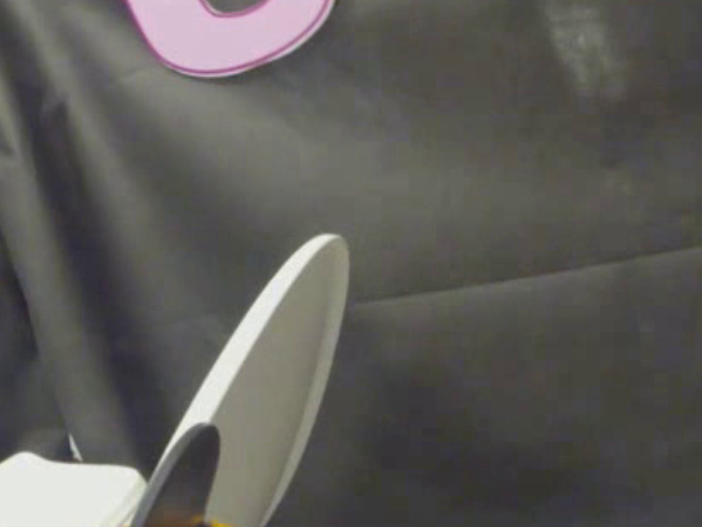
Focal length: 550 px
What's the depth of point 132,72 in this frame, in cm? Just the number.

55.3

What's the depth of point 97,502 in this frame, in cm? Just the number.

34.5

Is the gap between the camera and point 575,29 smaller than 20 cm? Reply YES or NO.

NO

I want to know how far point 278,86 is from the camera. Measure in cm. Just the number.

52.8

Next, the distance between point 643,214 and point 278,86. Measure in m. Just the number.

0.391

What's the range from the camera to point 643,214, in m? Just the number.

0.476

